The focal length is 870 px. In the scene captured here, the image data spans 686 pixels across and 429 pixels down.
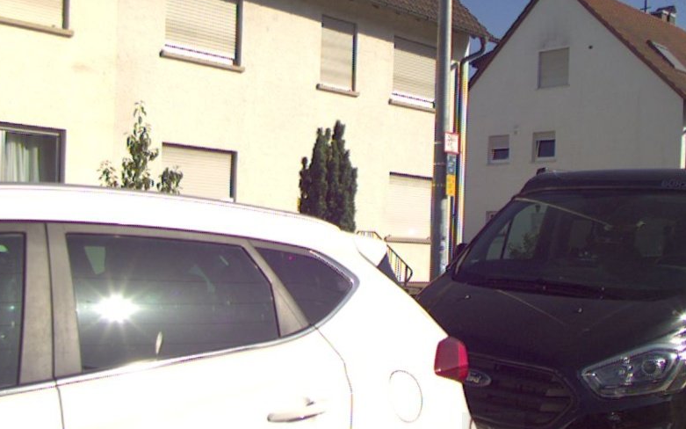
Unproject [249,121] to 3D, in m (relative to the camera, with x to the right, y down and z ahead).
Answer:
(-1.65, -1.54, 15.08)

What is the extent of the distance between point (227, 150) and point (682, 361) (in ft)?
36.6

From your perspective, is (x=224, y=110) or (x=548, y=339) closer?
(x=548, y=339)

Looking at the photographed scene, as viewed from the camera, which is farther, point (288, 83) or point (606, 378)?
point (288, 83)

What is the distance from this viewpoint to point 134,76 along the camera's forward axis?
1340cm

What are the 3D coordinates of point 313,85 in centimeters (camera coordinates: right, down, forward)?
(-59, -227, 1624)

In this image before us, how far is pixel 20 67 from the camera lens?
12.0 metres

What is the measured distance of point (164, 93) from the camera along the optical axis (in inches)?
543

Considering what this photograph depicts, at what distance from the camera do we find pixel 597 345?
4.36 meters

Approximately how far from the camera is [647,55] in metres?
29.2

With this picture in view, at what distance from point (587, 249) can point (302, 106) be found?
10901 millimetres

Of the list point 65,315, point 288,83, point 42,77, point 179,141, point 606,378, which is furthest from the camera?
point 288,83

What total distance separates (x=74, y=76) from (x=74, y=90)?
200 mm

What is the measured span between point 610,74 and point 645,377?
26990 mm

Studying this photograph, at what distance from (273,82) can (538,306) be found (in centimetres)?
1129

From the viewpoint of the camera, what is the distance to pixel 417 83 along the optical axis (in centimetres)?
1867

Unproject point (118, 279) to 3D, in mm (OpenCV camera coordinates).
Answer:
(-626, 172, 2366)

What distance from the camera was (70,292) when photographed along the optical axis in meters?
2.14

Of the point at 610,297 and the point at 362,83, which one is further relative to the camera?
the point at 362,83

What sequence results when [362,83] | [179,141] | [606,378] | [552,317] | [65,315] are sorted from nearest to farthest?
[65,315]
[606,378]
[552,317]
[179,141]
[362,83]

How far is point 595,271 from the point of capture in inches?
204

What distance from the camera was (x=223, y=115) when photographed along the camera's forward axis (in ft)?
48.2

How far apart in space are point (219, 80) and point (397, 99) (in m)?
4.59
